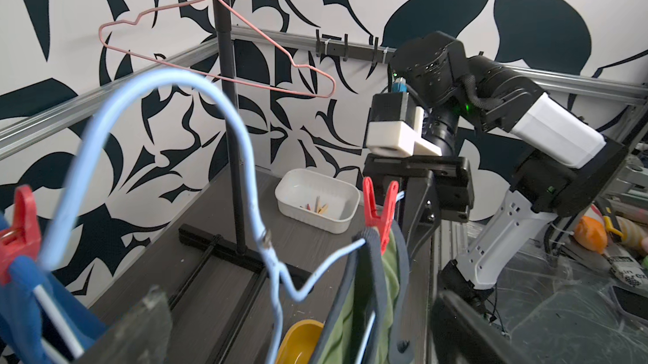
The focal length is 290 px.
If the gripper moves 6.4 cm in the direction it points, is it still short of the coral clothespin at (374, 221), or not? Reply YES or NO. YES.
Does the end effector need a leftward or rightward shift to align with the coral clothespin at (374, 221)? Right.
